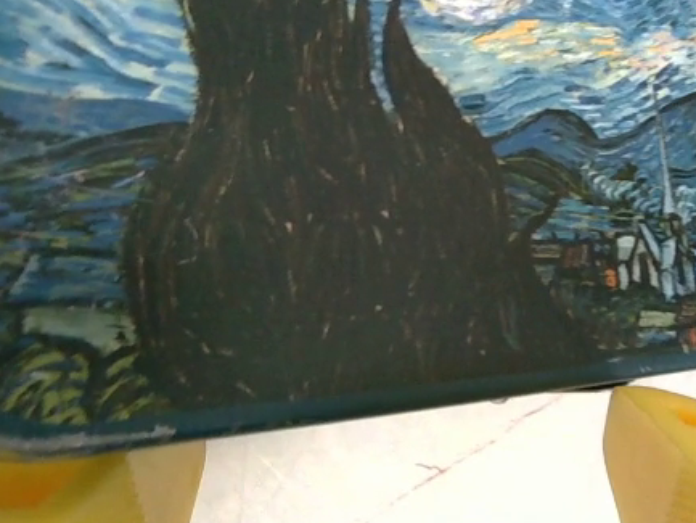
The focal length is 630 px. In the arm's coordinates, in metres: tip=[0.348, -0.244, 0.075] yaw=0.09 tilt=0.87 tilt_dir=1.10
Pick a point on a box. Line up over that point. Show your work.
Box: pixel (376, 82)
Where the gripper would land: (404, 421)
Error right in the image ≈ -0.017 m
Error up in the image ≈ 0.042 m
Image right, in the arm's axes = (cos(yaw), sin(yaw)) = (cos(0.09), sin(0.09)) = (0.996, 0.090)
Image up, in the arm's axes = (-sin(yaw), cos(yaw)) = (-0.090, 0.996)
Move = error right · image right + error up · image up = -0.017 · (0.996, 0.090) + 0.042 · (-0.090, 0.996) = (-0.021, 0.040) m
Target = tip + move = (0.348, -0.244) + (-0.021, 0.040) = (0.327, -0.204) m
Length of the move = √((-0.021)² + 0.040²) = 0.045 m
Lined up before moving (within 0.02 m)? 0.045 ≥ 0.02, so no
